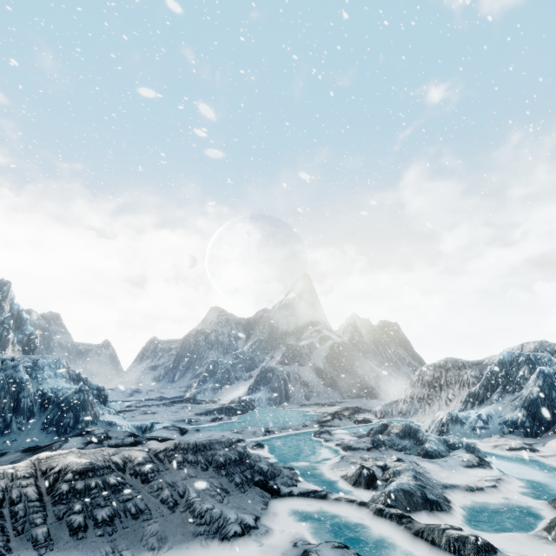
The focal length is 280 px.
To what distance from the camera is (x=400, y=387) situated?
5566 centimetres

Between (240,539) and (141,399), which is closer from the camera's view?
(240,539)

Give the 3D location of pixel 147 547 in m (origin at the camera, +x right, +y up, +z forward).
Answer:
(-2.75, -5.67, 5.85)

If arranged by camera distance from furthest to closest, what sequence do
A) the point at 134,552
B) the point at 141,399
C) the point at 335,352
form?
the point at 141,399, the point at 335,352, the point at 134,552

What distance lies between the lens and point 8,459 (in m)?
12.3

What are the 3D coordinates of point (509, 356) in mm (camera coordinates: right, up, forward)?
(17554, -5961, 21078)

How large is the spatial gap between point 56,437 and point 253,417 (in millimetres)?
18398

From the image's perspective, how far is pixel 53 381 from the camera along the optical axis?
1836cm

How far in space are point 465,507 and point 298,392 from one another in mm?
38055

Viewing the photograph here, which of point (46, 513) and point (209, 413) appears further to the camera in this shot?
point (209, 413)

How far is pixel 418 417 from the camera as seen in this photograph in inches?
938

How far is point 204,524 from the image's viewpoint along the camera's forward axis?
21.3ft

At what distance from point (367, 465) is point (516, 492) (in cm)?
450

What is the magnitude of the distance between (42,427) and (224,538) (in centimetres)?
1534

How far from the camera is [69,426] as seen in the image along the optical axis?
1593cm

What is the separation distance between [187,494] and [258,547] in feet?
7.93

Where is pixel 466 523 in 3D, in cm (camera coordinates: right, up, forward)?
(480, -626, 709)

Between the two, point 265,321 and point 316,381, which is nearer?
point 316,381

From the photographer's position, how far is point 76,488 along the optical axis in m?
6.62

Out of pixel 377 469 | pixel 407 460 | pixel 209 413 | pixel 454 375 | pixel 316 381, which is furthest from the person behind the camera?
pixel 316 381

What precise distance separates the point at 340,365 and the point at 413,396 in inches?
916

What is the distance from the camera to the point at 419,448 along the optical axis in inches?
501

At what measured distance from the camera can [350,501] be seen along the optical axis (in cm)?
791
